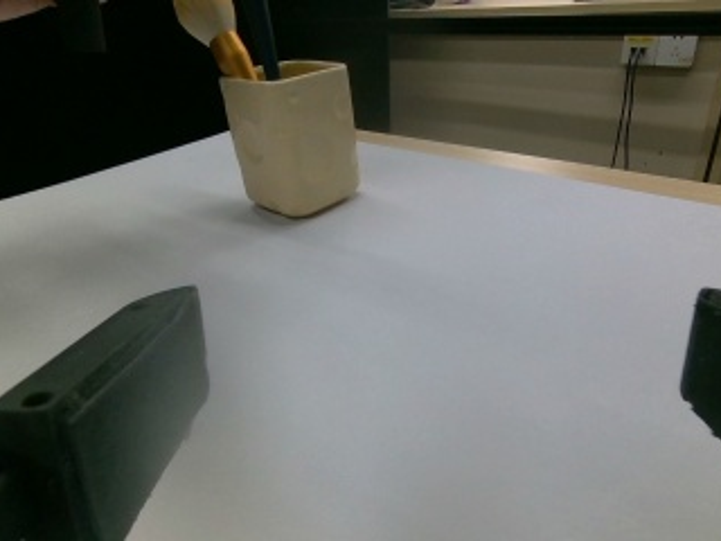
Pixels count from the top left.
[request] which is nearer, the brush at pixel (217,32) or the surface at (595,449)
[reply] The surface at (595,449).
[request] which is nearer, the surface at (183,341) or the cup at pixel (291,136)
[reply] The surface at (183,341).
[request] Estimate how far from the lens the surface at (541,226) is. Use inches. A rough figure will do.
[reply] Depth: 14in.
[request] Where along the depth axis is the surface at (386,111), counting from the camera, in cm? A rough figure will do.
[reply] It's roughly 143cm from the lens.
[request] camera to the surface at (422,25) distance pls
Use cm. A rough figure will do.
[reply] Depth: 126cm.
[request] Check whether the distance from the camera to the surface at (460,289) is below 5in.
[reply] no
